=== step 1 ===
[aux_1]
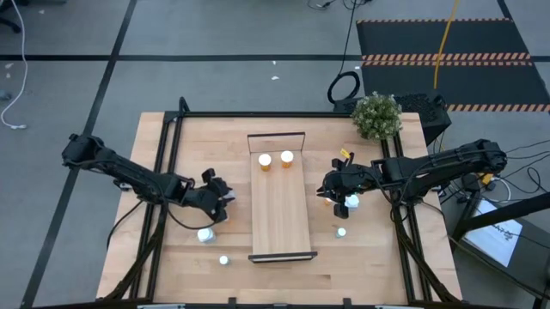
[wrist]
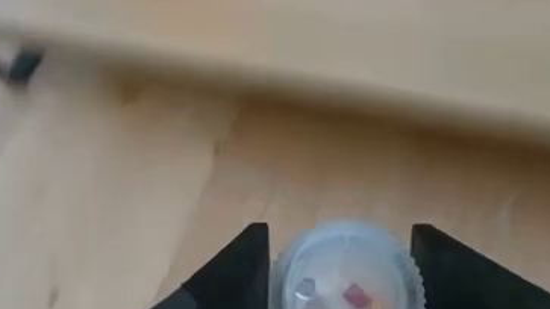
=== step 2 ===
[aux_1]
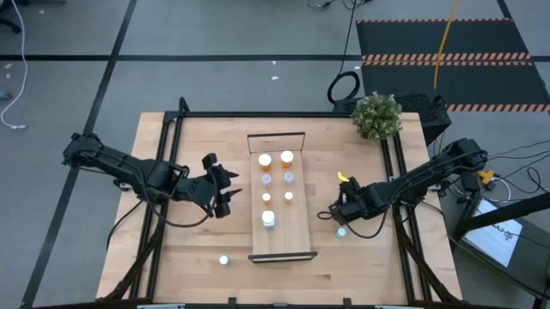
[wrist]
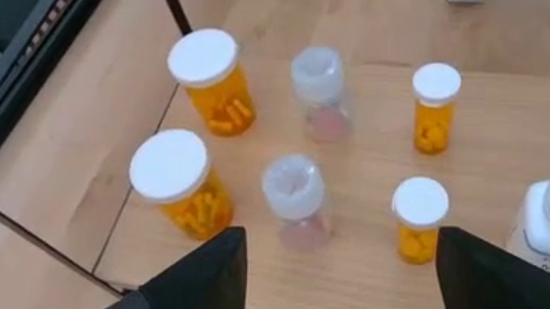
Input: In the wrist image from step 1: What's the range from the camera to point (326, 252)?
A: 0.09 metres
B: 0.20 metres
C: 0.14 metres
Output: A
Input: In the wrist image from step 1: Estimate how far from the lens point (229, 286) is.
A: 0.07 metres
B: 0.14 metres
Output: A
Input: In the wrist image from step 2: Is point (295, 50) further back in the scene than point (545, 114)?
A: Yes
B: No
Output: A
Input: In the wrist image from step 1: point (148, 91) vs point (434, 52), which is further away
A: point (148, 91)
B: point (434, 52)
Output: A
